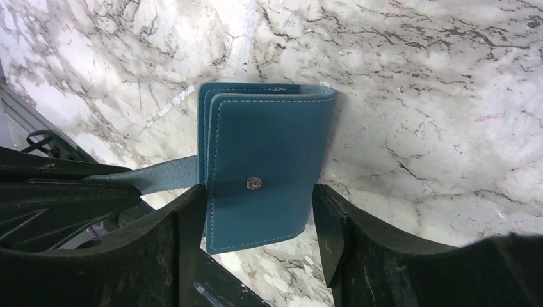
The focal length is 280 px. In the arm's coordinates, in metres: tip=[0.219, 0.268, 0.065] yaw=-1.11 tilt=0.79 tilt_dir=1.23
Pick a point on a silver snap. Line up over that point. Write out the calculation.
Silver snap: at (253, 183)
Where the gripper would land: (275, 180)
Offset right in the picture ≈ -0.008 m
Offset up in the picture ≈ 0.000 m
Picture right, in the arm's axes = (cos(yaw), sin(yaw)) = (cos(-1.11), sin(-1.11)) = (0.445, -0.896)
Picture up, in the arm's axes = (-sin(yaw), cos(yaw)) = (0.896, 0.445)
Move = offset right · picture right + offset up · picture up = -0.008 · (0.445, -0.896) + 0.000 · (0.896, 0.445) = (-0.004, 0.007) m
Goal = tip + move = (0.219, 0.268) + (-0.004, 0.007) = (0.215, 0.275) m
Distance to move = √((-0.004)² + 0.007²) = 0.008 m
Lined up before moving (within 0.02 m)? 0.008 < 0.02, so yes
